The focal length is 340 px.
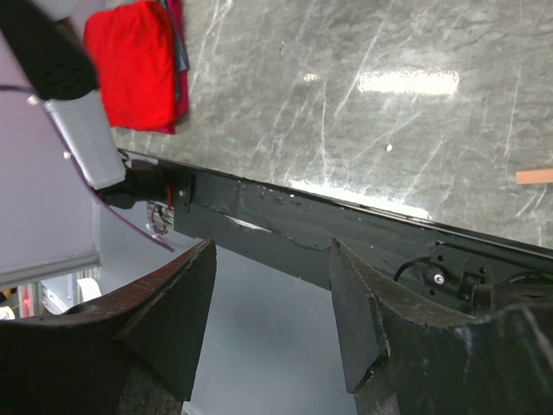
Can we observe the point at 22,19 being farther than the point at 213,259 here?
Yes

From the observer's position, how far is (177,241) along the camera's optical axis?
25.75 inches

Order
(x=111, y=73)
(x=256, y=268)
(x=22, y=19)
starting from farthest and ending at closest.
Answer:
(x=111, y=73) > (x=256, y=268) > (x=22, y=19)

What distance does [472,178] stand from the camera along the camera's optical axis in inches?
13.55

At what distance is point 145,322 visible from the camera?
75 mm

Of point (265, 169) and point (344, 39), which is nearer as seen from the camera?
point (344, 39)

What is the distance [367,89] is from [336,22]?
0.313 ft

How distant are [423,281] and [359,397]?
12.58 inches

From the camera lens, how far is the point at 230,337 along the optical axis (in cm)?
59.0

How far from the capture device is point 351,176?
42.5 cm

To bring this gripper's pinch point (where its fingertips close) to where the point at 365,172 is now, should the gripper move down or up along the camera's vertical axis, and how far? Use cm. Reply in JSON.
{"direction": "up", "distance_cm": 5.9}

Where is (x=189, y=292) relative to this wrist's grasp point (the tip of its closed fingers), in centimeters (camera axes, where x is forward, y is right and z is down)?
(-4.2, -2.4, 0.9)

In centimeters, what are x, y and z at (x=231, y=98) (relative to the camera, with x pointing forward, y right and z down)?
(53.5, -8.2, -16.8)

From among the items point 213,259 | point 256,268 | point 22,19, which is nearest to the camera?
point 213,259

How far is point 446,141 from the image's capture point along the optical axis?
1.166 feet

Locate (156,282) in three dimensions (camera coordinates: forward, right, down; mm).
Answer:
(96, -36, 22)

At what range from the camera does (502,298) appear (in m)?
0.23

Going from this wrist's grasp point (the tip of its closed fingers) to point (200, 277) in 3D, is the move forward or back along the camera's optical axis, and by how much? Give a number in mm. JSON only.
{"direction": "back", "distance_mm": 29}

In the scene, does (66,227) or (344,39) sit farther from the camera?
(66,227)

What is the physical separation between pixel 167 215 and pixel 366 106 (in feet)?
1.44

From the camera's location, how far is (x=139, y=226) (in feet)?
2.41

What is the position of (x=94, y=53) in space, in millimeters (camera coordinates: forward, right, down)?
(677, -379, -307)

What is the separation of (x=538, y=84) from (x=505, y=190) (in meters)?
0.10

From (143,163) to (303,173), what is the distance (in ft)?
1.26

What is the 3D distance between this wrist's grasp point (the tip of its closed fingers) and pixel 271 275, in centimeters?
37.8

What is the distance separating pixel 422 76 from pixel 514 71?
0.08 metres

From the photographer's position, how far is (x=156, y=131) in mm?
651
